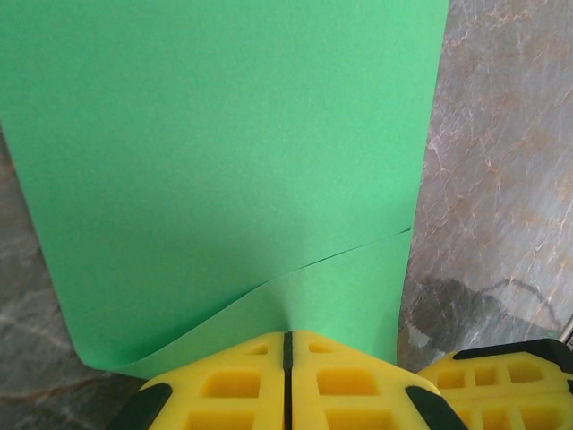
[request] The paper @ (225, 134) — depth?
a: 7.0cm
b: 18.9cm
c: 4.3cm
d: 11.5cm
[reply] a
[request] Which lies at the greater depth: the spot at (94, 379) or the spot at (456, 200)?
a: the spot at (94, 379)
b: the spot at (456, 200)
[reply] b
[request] Is the camera more than 20cm away from the spot at (334, 166)?
a: No
b: Yes
[reply] a
[request] How far does the spot at (456, 200) sit from the spot at (261, 41)?
a: 10.3cm
b: 4.7cm
[reply] a
[request] What is the distance between the camera and the spot at (285, 289)?
a: 8.9cm
b: 5.2cm
[reply] a
[request] How far does the camera sit from the spot at (261, 41)?
a: 14.3cm
b: 28.8cm
c: 7.1cm
[reply] c
